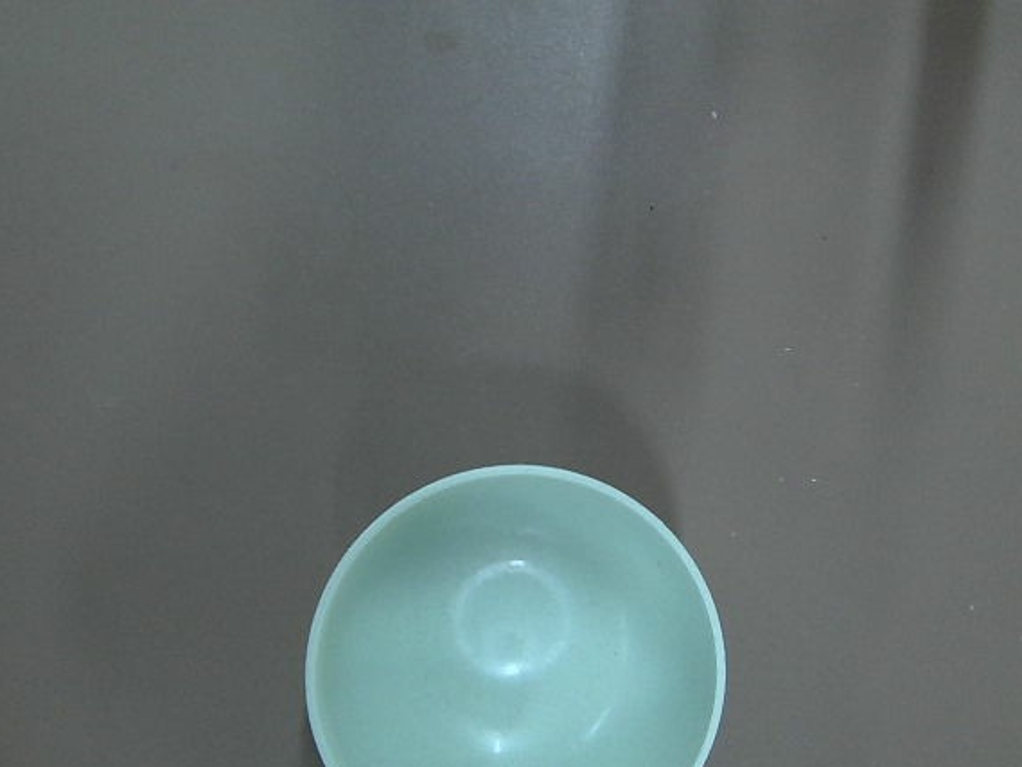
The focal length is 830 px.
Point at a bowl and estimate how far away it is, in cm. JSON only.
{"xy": [516, 654], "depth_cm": 31.8}
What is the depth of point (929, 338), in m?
0.33
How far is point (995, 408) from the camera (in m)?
0.33
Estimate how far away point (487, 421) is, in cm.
32.3
